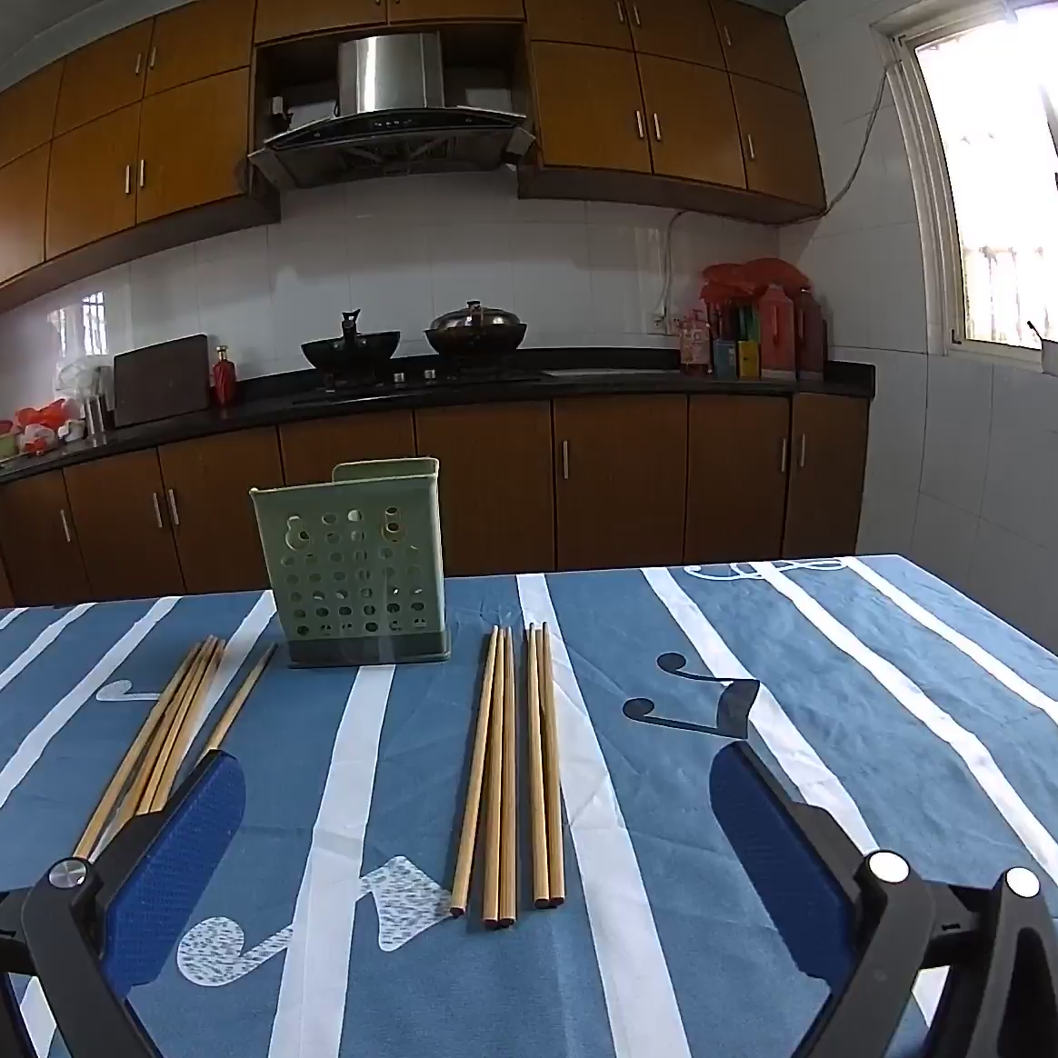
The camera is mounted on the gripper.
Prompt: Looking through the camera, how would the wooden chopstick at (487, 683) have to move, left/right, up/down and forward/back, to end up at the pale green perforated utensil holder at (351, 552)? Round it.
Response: left: 0.10 meters, up: 0.09 meters, forward: 0.01 meters

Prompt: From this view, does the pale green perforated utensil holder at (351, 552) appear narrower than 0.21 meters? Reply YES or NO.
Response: YES

